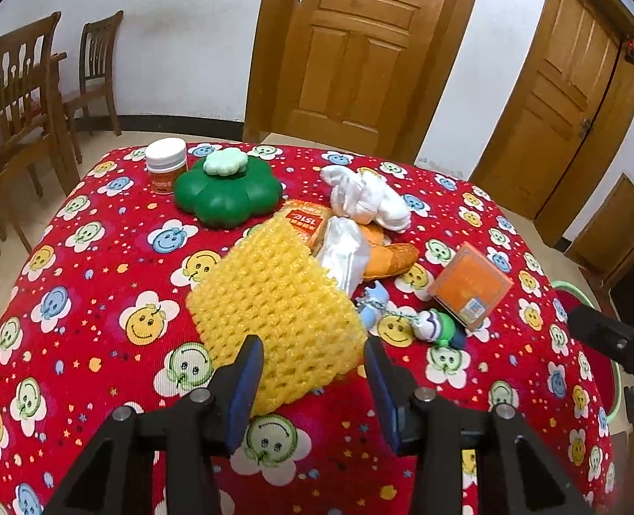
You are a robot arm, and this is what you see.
What is the distance between the camera and the spot at pixel (498,432)?
A: 5.3 centimetres
B: 17.7 centimetres
C: 9.7 centimetres
D: 2.9 centimetres
A
Is the spot at pixel (439,288) at less than 10 centimetres from the camera?
A: No
B: Yes
A
Check whether the spot at pixel (102,351) lies at a greater depth than the spot at pixel (89,219).
A: Yes
B: No
B
What's the distance from my viewpoint to the spot at pixel (417,138)?
A: 327.0 centimetres
B: 132.0 centimetres
C: 514.9 centimetres
D: 207.7 centimetres
B
How far apart are the spot at pixel (102,351) and the spot at pixel (351,225) in real space, point to point?
A: 25.0 centimetres
B: 7.6 centimetres
C: 11.3 centimetres
D: 16.8 centimetres
D
